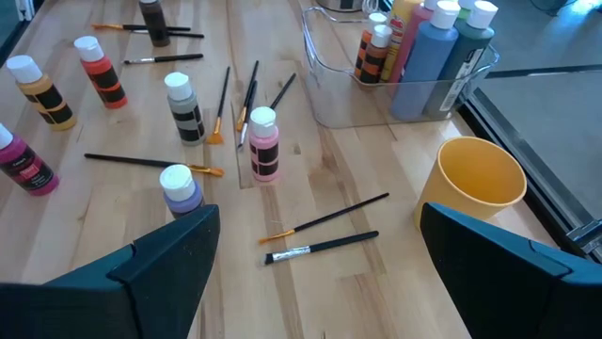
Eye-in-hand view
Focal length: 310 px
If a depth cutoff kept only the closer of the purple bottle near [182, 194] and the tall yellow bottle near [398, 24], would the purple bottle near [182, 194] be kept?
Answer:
yes
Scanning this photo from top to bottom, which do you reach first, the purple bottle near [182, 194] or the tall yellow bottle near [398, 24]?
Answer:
the tall yellow bottle
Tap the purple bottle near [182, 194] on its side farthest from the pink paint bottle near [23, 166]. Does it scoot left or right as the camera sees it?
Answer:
left
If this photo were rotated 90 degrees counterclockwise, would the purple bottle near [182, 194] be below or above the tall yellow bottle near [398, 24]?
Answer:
below
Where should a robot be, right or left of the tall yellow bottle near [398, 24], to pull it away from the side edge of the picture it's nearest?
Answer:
left
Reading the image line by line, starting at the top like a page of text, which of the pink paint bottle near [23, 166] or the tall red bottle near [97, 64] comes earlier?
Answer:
the tall red bottle
